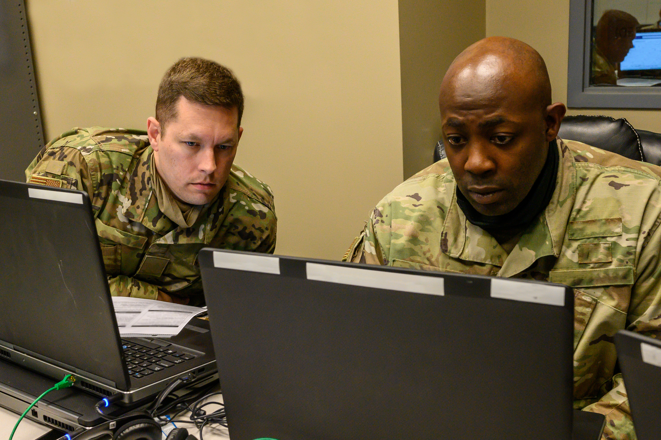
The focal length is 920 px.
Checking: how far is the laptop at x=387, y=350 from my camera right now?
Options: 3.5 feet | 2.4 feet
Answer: 3.5 feet
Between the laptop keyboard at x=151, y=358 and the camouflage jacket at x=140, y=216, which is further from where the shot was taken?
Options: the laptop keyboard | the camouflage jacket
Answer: the camouflage jacket
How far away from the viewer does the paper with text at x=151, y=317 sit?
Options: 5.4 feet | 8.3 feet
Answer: 5.4 feet
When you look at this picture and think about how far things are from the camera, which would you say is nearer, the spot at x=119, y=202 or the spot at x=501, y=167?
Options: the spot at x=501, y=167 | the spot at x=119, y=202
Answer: the spot at x=501, y=167
